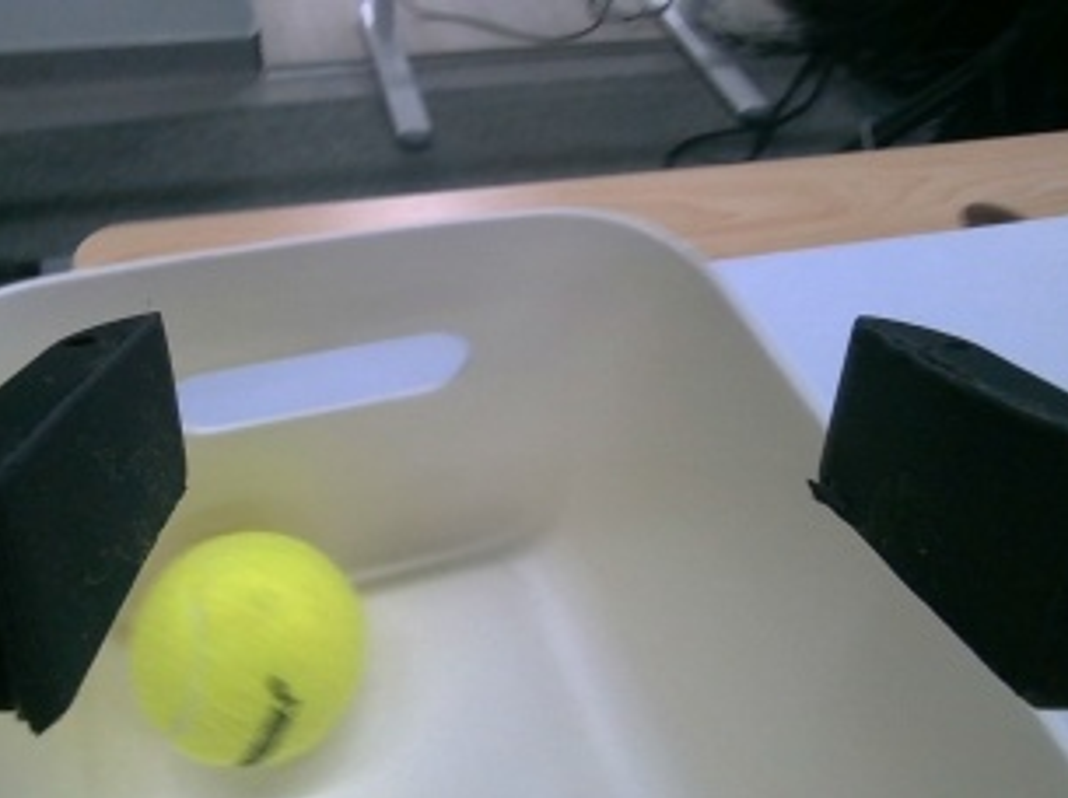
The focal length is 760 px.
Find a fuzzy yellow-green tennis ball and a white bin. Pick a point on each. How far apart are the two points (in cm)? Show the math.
Fuzzy yellow-green tennis ball: at (246, 642), depth ≈ 19.8 cm
White bin: at (663, 670), depth ≈ 22.8 cm
Gap across the image ≈ 11.9 cm
Depth gap = 22.8 - 19.8 = 3.0 cm
Total distance = √(gap across the image² + depth gap²) = √(11.9² + 3.0²) = 12.3 cm
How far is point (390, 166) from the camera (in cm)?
147.2
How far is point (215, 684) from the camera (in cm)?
19.6
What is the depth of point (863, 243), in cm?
41.6
